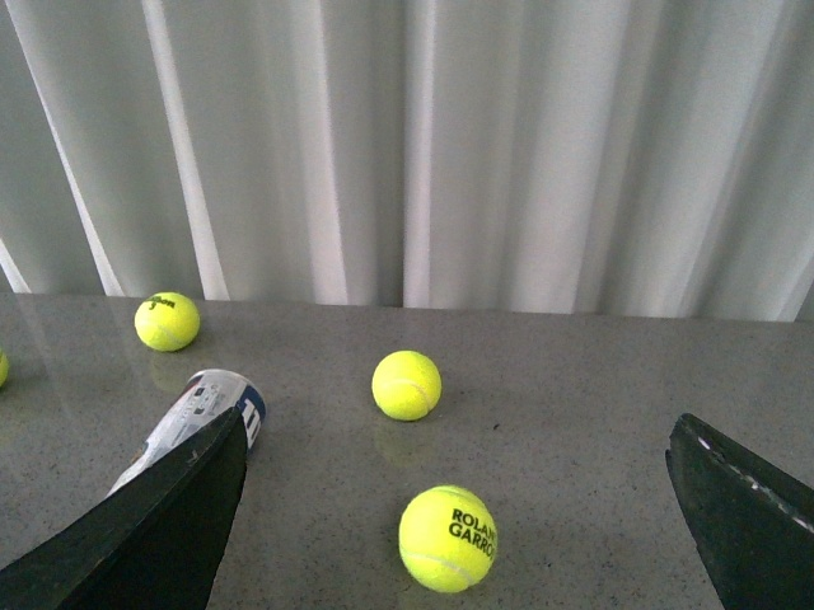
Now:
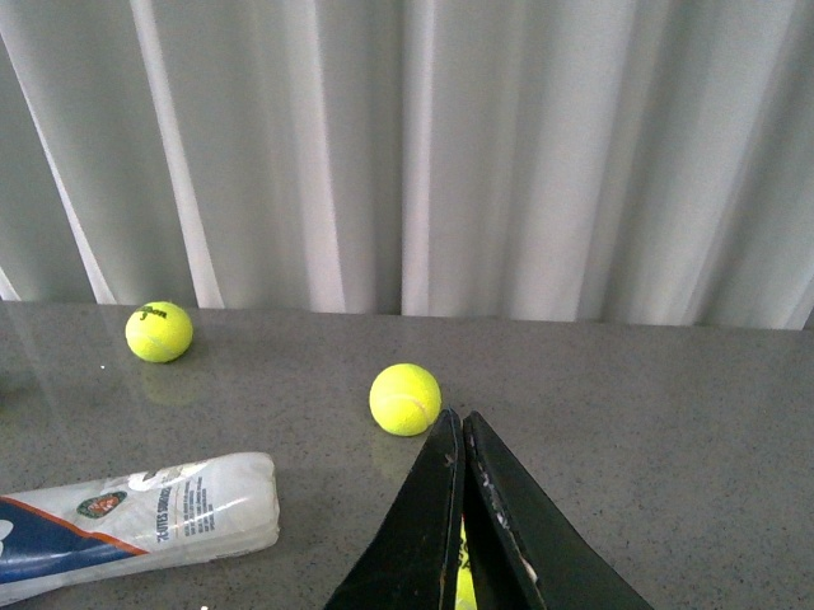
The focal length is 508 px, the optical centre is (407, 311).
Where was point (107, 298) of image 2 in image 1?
[115, 290]
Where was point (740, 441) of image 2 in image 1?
[731, 427]
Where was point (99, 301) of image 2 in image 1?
[108, 293]
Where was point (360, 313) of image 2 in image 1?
[362, 305]
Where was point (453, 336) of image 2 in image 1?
[453, 327]
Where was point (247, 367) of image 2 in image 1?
[252, 357]
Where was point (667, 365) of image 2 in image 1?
[661, 355]
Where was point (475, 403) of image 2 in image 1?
[474, 390]
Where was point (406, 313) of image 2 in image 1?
[407, 305]
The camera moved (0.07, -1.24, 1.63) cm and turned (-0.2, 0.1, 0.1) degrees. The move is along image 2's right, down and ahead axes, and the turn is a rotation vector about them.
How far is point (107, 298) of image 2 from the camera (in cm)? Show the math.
Match in image 1: (115, 290)
Lens distortion: small
Without the rotation = (115, 290) rotated by (0.2, -0.1, -0.1) degrees = (114, 289)
Disparity in y = 289 - 298 = -9 px, too small to triangulate
Depth ≈ 71.4 cm
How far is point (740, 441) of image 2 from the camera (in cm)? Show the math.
Match in image 1: (731, 427)
Lens distortion: small
Without the rotation = (731, 427) rotated by (0.2, -0.1, -0.1) degrees = (730, 424)
Disparity in y = 424 - 441 = -17 px
Pixels from centre = 424 - 311 = 113 px
Depth = (focal length * move down - pixels from centre * move ahead) / disparity = (508 * (-1.24) - 113 * 1.63) / (-17) = (-629.92 - 184.19) / (-17) = -814.11 / (-17) = 47.9 cm
